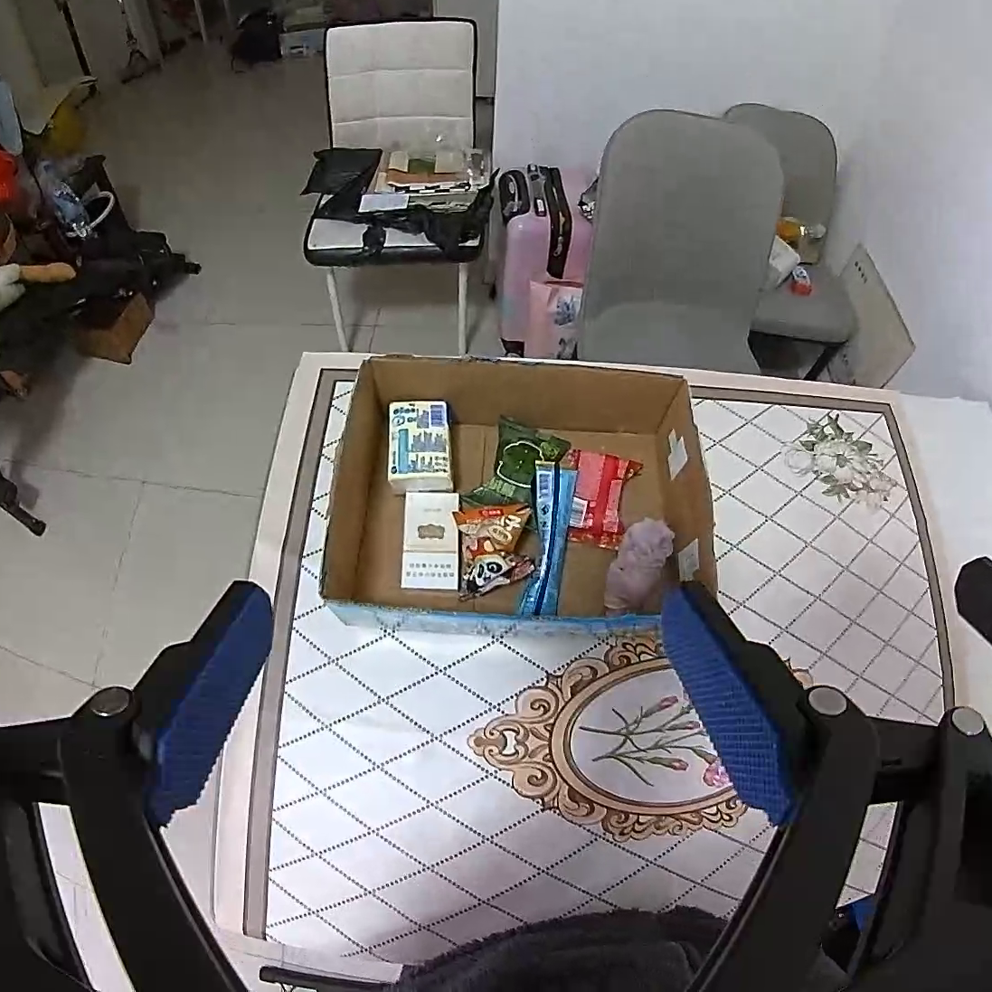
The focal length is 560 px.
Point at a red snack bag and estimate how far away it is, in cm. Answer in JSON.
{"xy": [603, 475], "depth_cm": 56.9}
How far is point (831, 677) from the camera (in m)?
0.477
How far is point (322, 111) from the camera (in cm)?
250.1
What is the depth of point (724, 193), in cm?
91.1
